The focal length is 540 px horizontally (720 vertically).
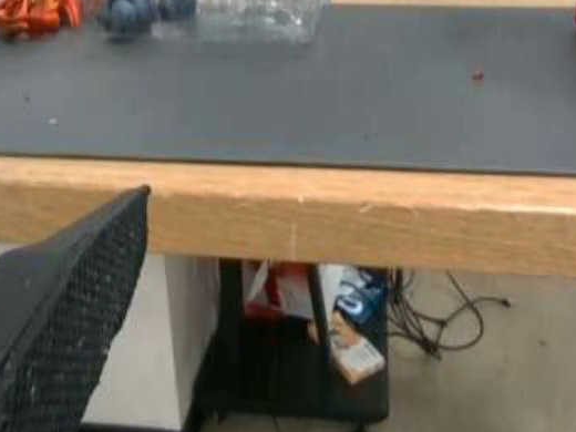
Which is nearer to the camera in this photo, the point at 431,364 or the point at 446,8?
the point at 446,8

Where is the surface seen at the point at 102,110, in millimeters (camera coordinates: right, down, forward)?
(-97, -42, 290)

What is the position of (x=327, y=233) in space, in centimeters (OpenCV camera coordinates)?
(1.6, 0.5, 20.8)

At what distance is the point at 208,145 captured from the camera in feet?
0.81

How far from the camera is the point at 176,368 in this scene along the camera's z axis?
3.733 ft

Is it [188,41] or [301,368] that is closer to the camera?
[188,41]

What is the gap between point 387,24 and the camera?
0.48 meters

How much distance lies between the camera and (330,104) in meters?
0.29

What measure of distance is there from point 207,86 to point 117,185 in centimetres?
11.4

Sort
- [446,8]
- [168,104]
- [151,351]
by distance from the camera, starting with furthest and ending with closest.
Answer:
1. [151,351]
2. [446,8]
3. [168,104]

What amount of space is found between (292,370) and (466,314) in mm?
560

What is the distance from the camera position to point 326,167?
22.7 centimetres

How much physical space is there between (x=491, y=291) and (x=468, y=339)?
0.724ft

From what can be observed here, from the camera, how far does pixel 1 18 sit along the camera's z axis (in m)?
0.44

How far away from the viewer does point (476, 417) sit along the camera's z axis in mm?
1225

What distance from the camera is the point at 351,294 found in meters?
1.39

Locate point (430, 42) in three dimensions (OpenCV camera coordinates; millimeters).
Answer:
(113, -102, 413)

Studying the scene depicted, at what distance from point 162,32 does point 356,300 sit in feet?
3.33

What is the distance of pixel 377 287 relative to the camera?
1418 millimetres

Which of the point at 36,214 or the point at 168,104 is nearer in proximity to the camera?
the point at 36,214

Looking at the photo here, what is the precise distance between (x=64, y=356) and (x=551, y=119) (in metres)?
0.25

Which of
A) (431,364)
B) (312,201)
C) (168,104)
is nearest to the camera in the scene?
(312,201)

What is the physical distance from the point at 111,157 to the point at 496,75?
0.23 m
